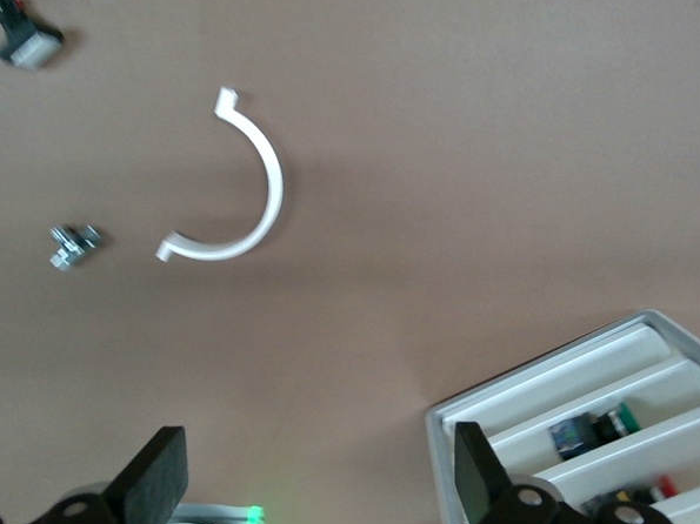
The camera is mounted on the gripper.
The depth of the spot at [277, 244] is 500 mm.
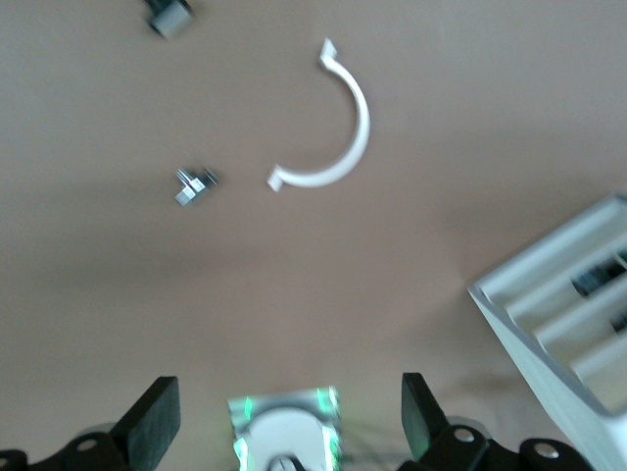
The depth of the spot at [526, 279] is 599 mm.
